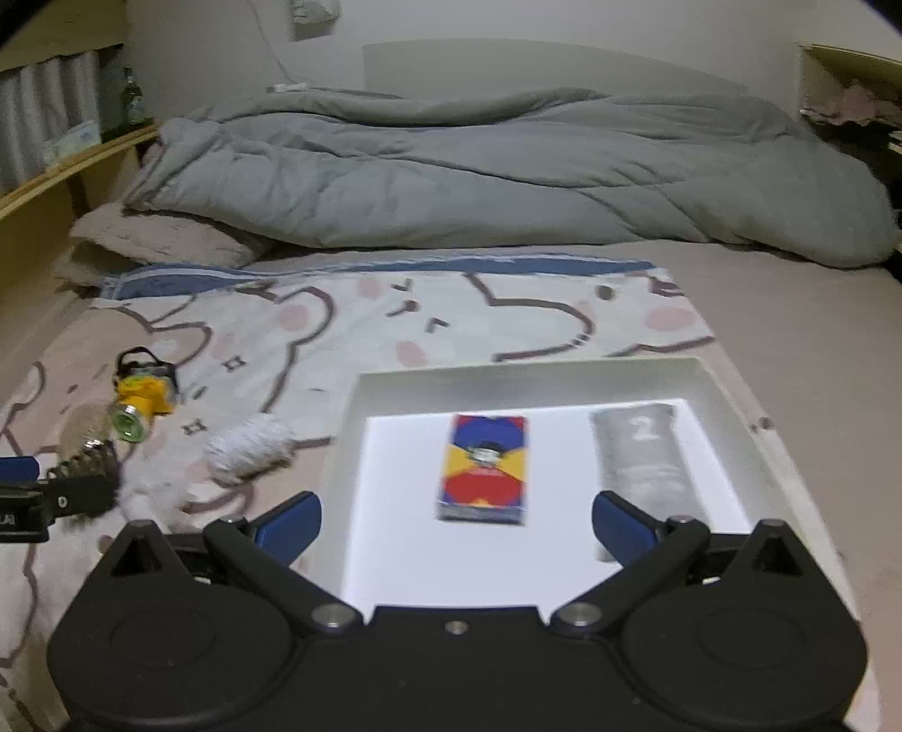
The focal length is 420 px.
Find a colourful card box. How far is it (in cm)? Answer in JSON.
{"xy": [485, 468], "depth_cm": 30.3}
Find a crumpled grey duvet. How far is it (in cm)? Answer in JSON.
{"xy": [480, 169], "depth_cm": 65.9}
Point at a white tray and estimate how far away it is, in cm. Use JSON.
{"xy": [562, 565], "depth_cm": 25.9}
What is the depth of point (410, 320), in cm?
47.7
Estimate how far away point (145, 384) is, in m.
0.372
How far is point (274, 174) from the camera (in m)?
0.632
